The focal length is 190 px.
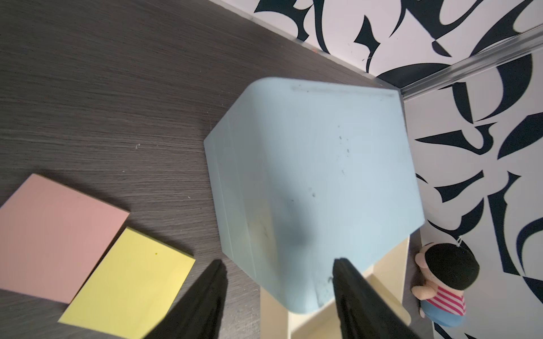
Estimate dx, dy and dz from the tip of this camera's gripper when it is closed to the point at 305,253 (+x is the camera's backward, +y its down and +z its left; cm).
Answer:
(-1.2, -0.3, -1.7)

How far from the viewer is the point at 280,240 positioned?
4.30 inches

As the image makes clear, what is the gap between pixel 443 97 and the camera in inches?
22.27

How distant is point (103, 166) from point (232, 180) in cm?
14.2

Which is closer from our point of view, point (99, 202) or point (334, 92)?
point (334, 92)

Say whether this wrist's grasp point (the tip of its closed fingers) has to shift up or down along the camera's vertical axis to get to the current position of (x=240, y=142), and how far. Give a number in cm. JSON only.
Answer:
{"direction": "up", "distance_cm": 6.5}

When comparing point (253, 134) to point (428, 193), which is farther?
point (428, 193)

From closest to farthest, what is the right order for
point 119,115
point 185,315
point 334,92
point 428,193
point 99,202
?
1. point 185,315
2. point 334,92
3. point 99,202
4. point 119,115
5. point 428,193

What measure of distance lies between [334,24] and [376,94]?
0.972 feet

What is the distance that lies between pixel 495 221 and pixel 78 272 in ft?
2.53

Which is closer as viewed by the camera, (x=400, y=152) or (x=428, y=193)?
(x=400, y=152)

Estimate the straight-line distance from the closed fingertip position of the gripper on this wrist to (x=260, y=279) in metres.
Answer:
0.06

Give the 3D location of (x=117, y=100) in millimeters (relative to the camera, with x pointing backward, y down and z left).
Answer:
(-207, -64, 173)

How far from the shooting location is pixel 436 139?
575 mm

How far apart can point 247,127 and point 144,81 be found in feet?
0.60

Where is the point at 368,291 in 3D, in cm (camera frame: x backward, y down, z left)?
(-7.1, 4.5, -3.5)

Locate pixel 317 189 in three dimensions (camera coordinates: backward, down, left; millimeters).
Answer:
(-117, 15, -26)

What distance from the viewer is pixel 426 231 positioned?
0.58 metres

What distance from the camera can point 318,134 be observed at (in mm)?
123

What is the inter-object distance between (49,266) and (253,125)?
210 mm

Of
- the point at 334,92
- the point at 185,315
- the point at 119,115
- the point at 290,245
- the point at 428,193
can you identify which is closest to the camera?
the point at 185,315

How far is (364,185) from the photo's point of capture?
0.14 metres

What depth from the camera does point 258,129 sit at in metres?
0.11

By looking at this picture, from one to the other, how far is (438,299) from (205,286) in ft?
1.95

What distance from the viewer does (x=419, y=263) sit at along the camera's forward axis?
464 millimetres

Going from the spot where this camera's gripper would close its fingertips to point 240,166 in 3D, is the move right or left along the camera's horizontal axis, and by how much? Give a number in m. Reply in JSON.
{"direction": "left", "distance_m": 0.027}

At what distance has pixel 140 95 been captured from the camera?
0.720 ft
